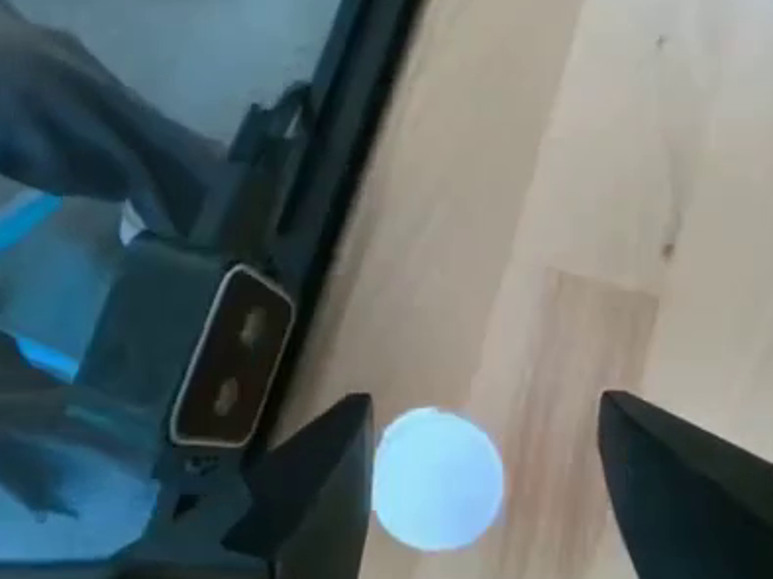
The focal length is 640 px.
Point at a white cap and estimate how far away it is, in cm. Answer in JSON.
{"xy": [436, 460], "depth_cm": 12.7}
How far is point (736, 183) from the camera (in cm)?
19.6
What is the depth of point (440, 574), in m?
0.182
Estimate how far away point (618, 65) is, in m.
0.206
